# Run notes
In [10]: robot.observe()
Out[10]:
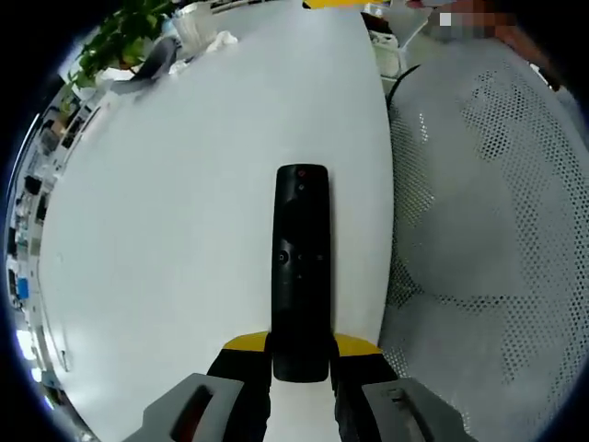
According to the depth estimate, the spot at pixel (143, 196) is 15.6 cm from the camera.
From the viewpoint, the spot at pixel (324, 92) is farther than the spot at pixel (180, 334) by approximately 4.5 cm.
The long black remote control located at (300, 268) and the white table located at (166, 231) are 13.3 cm apart.
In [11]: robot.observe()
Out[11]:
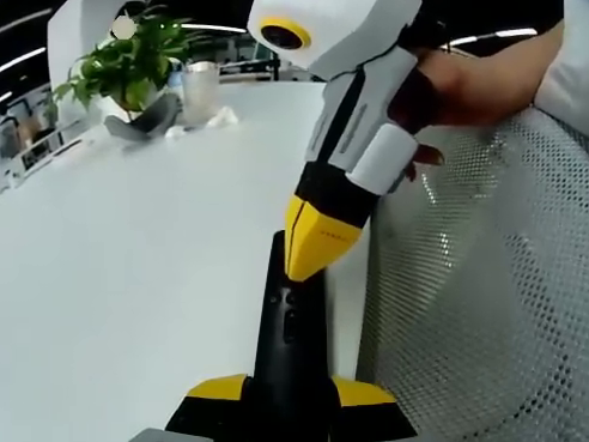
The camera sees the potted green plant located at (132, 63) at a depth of 37.7 cm.
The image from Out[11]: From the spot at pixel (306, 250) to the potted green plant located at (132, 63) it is 55.7 cm.
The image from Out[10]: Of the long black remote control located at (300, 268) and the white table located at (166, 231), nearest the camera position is the long black remote control.
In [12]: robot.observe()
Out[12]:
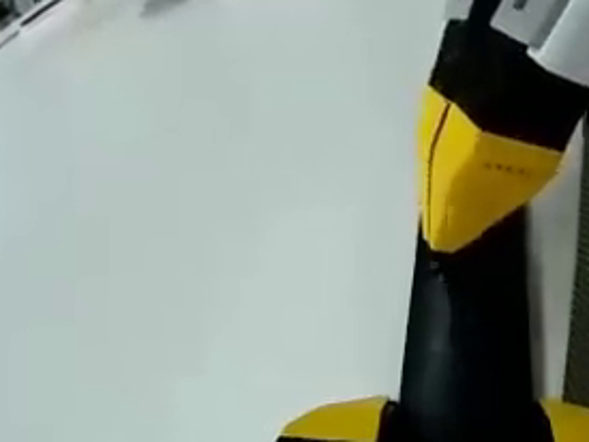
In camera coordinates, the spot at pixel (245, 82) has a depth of 28.2 cm.
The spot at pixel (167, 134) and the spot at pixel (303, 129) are 9.1 cm apart.
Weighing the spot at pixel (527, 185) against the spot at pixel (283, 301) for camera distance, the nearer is the spot at pixel (527, 185).
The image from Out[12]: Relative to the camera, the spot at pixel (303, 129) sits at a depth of 23.2 cm.
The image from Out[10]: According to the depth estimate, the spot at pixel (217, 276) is 13.7 cm from the camera.
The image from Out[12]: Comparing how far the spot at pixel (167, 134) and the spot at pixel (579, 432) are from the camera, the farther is the spot at pixel (167, 134).
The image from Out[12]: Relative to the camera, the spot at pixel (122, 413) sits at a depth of 15.7 cm.
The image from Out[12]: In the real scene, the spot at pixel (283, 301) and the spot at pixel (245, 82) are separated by 16.5 cm, point to point.
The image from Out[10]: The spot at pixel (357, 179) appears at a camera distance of 14.8 cm.
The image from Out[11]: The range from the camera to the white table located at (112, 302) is 14.9 cm.
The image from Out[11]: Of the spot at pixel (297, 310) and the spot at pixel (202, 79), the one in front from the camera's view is the spot at pixel (297, 310).
